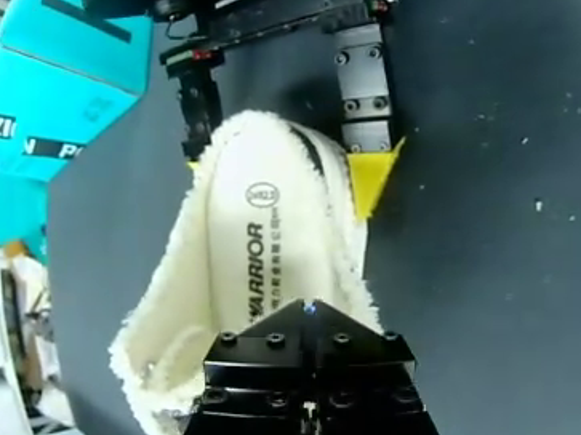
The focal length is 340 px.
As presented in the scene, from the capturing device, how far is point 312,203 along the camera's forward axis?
152 mm

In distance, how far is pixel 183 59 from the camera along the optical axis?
0.549 ft

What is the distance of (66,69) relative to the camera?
0.687 feet

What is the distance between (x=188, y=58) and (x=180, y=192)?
101 mm

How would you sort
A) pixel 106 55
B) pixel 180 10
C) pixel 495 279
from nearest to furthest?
pixel 180 10 < pixel 495 279 < pixel 106 55

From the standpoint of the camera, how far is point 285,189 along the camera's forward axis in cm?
15.4

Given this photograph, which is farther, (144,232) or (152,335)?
(144,232)

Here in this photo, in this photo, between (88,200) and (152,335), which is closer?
(152,335)

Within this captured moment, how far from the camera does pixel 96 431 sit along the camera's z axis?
1.028 feet

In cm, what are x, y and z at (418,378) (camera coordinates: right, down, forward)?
(6.1, 8.0, 14.5)

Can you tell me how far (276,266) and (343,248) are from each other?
0.114ft

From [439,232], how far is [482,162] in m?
0.038

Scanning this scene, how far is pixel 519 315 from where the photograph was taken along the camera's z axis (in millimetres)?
123

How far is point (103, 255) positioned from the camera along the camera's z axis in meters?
0.292

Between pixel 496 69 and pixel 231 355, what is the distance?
0.533 ft

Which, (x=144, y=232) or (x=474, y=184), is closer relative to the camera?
(x=474, y=184)

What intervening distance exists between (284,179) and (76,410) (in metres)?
0.458

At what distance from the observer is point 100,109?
27.9 centimetres

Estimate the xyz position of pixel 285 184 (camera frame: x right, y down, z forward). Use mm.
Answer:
(-2, -15, 154)

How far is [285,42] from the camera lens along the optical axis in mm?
195

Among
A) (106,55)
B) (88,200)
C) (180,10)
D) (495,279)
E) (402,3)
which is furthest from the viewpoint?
(88,200)

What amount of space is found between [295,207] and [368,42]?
7.9 cm

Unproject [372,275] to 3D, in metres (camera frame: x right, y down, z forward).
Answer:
(0.039, 0.029, 0.160)
